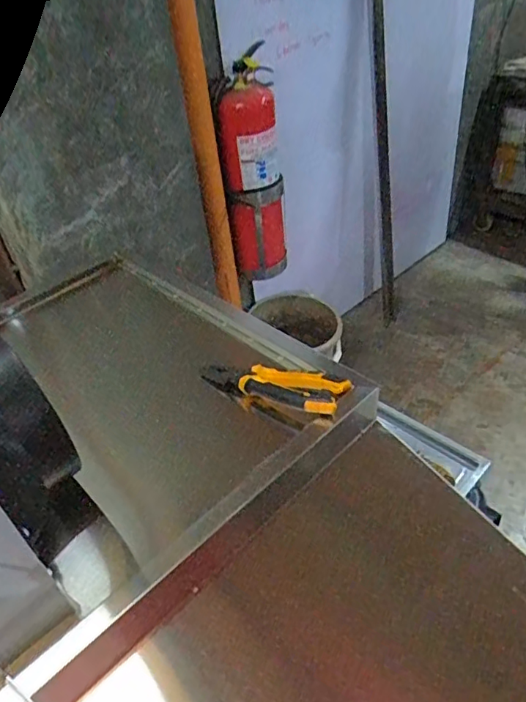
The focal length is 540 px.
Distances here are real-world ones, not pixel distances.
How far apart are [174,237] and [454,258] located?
1424 mm

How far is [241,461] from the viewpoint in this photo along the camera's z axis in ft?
3.42

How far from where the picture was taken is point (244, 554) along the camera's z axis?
1.833ft

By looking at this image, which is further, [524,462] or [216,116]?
[524,462]

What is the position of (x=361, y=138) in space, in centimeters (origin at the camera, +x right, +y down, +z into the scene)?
(30.9, -66.7, 170.4)

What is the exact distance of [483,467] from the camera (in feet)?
3.79

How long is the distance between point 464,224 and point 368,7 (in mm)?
1000

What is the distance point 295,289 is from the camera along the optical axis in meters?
2.22

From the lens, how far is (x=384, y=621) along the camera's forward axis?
53.1cm

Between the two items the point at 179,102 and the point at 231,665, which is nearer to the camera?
the point at 231,665

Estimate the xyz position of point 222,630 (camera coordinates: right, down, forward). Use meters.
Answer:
(-0.041, 0.280, 0.544)

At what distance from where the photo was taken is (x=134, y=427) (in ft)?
3.45

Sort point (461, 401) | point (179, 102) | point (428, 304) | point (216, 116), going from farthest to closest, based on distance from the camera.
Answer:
point (428, 304) → point (461, 401) → point (216, 116) → point (179, 102)

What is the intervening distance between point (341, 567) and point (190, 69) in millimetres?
1028

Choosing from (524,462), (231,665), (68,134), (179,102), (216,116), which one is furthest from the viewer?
(524,462)

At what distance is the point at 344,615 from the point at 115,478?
63.9 cm

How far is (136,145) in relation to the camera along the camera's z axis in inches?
44.20

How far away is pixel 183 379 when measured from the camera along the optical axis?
3.357 ft

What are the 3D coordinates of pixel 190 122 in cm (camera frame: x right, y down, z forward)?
(-16.0, -50.9, 120.8)

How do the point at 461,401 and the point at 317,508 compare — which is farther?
the point at 461,401

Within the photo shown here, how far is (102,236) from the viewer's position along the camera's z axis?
1157mm

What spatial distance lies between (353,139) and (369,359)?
74.4 centimetres

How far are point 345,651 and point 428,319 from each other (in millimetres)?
1646
